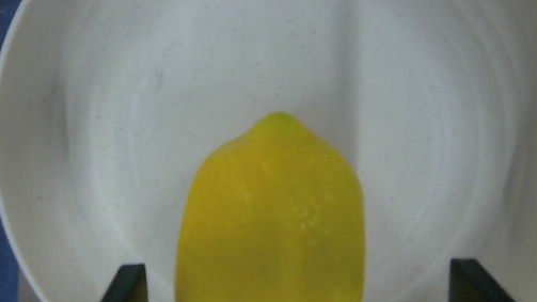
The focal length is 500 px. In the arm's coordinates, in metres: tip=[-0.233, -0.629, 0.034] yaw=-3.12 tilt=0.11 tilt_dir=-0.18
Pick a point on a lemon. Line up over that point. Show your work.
Lemon: pixel (273, 232)
Spot straight below the gripper: (294, 272)
Error right in the picture ≈ -0.004 m
Error up in the picture ≈ 0.023 m
Picture right, in the arm's axes = (cos(yaw), sin(yaw)) = (cos(-3.12), sin(-3.12)) = (-1.000, -0.022)
Picture up, in the arm's axes = (-sin(yaw), cos(yaw)) = (0.022, -1.000)
Move = error right × picture right + error up × picture up = -0.004 × (-1.000, -0.022) + 0.023 × (0.022, -1.000) = (0.005, -0.023) m
New position = tip + move = (-0.233, -0.629) + (0.005, -0.023) = (-0.228, -0.652) m
Length of the move = √(0.005² + (-0.023)²) = 0.024 m
Lined up already (within 0.02 m)? 0.024 ≥ 0.02, so no
